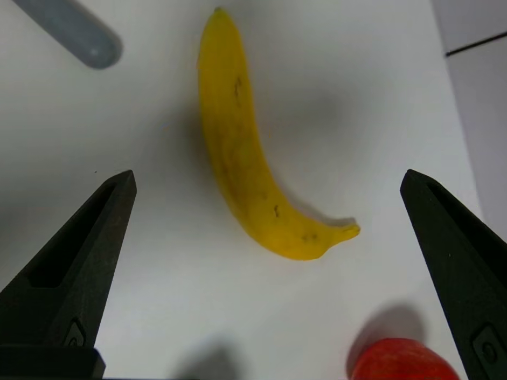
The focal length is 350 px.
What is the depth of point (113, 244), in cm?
11.1
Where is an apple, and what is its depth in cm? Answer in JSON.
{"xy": [401, 366], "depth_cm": 27.9}
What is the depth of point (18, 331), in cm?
6.8
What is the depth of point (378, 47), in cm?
32.0
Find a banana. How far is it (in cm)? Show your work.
Pixel: (245, 162)
Endpoints: (197, 60), (318, 257)
Size in pixels = √((318 − 197)² + (257 − 60)²) = 231 px
Actual size ≈ 17.5 cm
Depth = focal length × actual size ÷ size in pixels = 350 × 17.5 ÷ 231 = 26.5 cm
